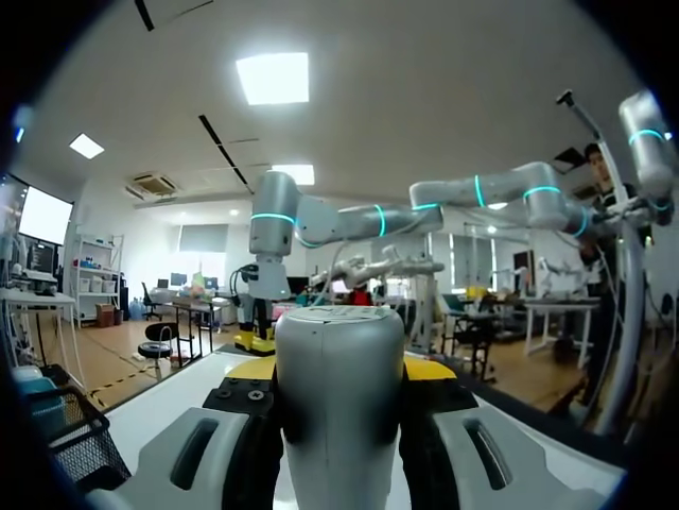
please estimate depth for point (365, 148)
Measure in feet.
about 8.3 feet
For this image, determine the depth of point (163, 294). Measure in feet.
about 12.4 feet
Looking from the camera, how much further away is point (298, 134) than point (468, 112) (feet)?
about 2.0 feet
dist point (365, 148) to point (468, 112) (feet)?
about 4.4 feet
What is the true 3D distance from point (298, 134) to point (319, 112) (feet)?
about 1.5 feet
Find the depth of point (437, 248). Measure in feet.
about 15.2 feet
